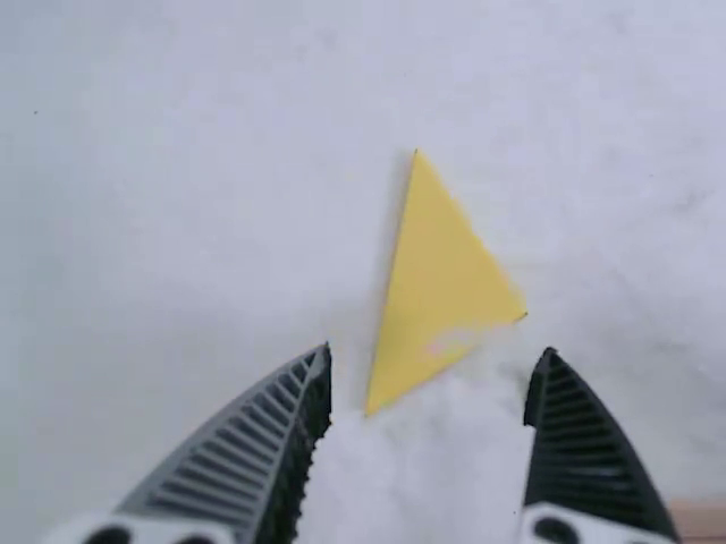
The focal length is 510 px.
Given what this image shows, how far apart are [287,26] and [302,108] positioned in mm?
31

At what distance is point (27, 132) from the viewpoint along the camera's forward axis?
0.207 m

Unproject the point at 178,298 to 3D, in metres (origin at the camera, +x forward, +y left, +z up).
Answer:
(0.202, 0.072, -0.011)

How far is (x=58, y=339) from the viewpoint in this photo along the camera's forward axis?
21.0 centimetres

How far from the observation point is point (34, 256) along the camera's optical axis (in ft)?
0.687

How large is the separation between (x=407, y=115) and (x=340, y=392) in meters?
0.108

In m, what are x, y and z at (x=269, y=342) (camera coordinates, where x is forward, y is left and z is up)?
(0.198, 0.036, -0.028)

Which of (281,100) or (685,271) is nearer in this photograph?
(685,271)

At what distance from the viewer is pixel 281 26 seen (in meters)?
0.195

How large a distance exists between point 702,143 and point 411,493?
0.161m

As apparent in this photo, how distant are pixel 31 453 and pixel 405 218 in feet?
0.607

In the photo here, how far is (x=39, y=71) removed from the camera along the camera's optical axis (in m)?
0.205

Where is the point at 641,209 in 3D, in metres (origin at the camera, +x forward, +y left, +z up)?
(0.177, -0.096, 0.021)

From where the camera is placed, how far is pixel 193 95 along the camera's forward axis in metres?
0.199

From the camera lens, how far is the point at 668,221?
17.6 cm

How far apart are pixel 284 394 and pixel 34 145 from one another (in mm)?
172

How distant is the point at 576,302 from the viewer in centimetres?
18.2

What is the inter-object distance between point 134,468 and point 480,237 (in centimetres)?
16.6

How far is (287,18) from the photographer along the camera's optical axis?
195 mm
